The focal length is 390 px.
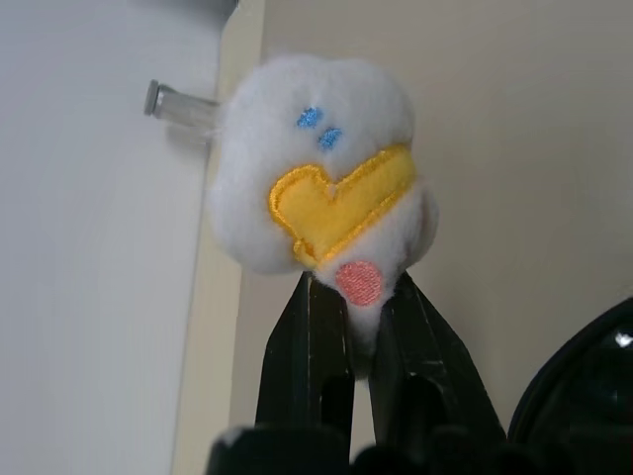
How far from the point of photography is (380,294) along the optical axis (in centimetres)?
7.1

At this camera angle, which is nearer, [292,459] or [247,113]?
[292,459]

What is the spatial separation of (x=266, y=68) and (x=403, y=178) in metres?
0.034

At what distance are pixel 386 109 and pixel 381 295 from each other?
0.036 m

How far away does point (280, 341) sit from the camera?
0.065 meters

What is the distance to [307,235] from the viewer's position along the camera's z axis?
7.2cm

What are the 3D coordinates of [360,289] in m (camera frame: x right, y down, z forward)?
(0.008, 0.009, 0.071)

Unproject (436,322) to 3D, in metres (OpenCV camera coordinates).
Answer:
(0.021, 0.014, 0.068)

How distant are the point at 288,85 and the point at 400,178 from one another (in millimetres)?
27

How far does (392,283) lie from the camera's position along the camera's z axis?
7.2 centimetres

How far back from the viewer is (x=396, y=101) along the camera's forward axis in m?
0.078

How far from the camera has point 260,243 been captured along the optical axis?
0.247ft

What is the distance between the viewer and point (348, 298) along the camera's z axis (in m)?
0.071

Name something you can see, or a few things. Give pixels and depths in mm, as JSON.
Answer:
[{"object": "white plush zip-charm", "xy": [321, 178], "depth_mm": 72}]

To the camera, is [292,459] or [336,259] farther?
[336,259]

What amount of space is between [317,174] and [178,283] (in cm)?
55.6

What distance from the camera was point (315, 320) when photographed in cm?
6.5
